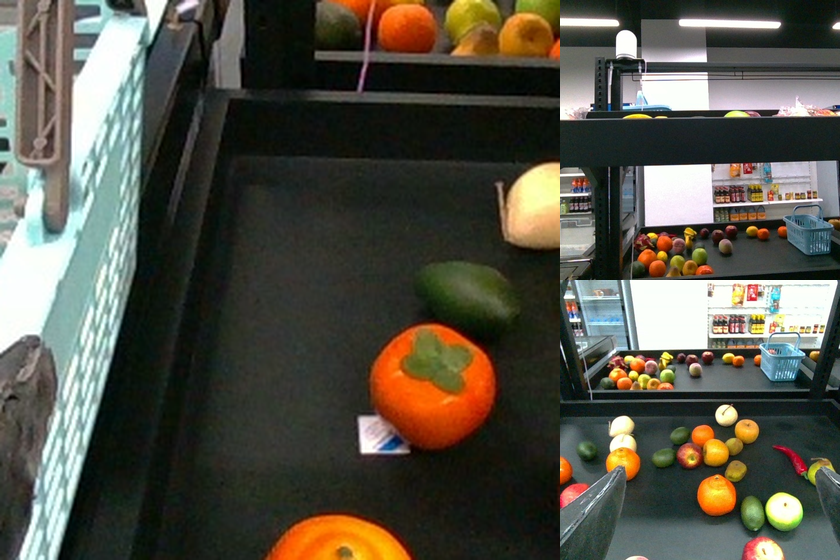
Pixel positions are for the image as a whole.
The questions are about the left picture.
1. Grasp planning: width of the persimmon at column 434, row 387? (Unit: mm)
84 millimeters.
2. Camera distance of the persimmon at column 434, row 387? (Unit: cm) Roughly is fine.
60 centimeters.
